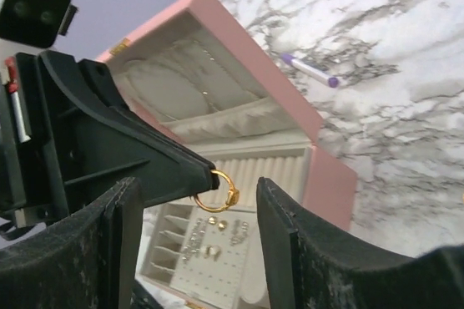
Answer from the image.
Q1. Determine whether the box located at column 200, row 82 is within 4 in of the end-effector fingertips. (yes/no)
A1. No.

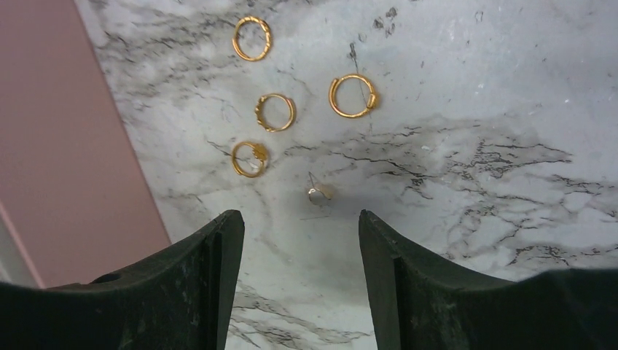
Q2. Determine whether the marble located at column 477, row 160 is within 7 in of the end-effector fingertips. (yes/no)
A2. Yes.

